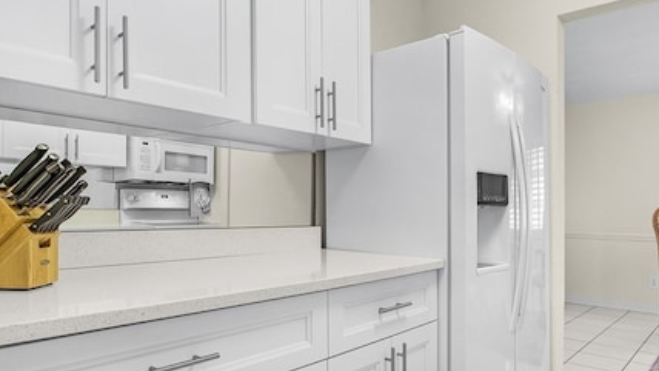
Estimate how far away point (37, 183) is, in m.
1.146
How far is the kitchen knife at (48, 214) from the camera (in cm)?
112.8
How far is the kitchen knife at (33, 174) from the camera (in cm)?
115.6
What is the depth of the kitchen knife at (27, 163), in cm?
117.6
